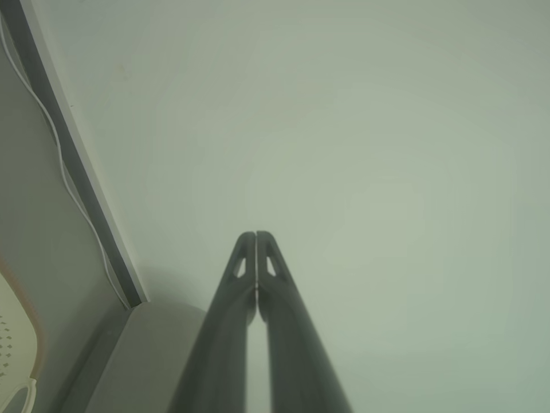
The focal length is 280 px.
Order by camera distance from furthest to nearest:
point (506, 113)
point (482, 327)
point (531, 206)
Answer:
point (482, 327), point (531, 206), point (506, 113)

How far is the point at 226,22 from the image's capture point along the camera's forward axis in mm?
528

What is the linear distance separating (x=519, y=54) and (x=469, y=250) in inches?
19.06

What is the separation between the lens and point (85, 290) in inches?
27.46

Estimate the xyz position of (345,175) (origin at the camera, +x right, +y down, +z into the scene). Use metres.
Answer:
(0.169, -0.074, 0.679)

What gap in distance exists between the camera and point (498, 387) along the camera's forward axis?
1055mm

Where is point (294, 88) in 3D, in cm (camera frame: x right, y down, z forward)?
(3.9, -24.2, 58.6)

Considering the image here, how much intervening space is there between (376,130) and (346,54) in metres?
0.169

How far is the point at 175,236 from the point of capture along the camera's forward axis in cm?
76.4

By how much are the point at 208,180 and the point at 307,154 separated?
9.71 inches

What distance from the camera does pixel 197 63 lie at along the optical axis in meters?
0.561

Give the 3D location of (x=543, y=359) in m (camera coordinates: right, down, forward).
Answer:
(0.933, 0.528, 0.930)

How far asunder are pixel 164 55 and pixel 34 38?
267 millimetres

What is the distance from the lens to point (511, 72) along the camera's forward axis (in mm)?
577

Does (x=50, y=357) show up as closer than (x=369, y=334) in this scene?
Yes

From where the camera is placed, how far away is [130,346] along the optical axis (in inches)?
25.08

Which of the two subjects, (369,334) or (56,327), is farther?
(369,334)

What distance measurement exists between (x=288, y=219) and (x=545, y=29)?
0.648m

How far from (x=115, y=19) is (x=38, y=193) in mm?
402

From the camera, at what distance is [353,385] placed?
3.573ft

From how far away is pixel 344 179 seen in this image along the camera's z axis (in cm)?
68.3

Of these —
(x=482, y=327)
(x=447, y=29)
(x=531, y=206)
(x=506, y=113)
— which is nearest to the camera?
(x=447, y=29)
